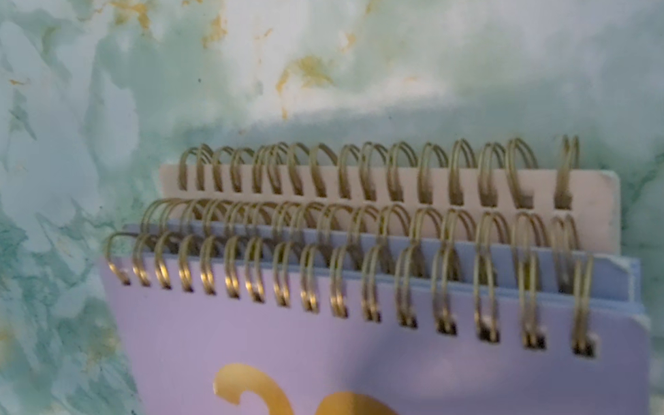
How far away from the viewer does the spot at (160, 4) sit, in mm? 171
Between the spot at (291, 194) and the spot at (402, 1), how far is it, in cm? 5.4
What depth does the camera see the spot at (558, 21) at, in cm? 9.1
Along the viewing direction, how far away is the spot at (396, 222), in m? 0.107
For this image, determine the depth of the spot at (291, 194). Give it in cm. 13.0
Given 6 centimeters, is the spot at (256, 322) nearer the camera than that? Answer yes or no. No
